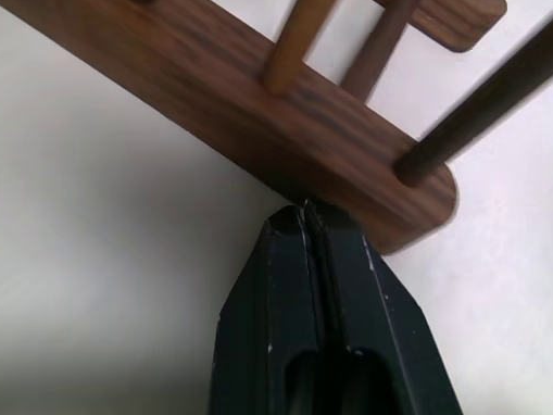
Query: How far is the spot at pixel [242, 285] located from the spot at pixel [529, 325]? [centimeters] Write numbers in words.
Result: nine centimetres
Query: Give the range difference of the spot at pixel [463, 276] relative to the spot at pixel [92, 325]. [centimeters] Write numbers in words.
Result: three centimetres
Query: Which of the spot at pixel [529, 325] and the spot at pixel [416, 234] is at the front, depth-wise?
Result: the spot at pixel [416, 234]
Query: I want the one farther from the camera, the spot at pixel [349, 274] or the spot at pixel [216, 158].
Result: the spot at pixel [216, 158]
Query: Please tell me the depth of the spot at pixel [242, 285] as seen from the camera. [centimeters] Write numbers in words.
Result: seven centimetres
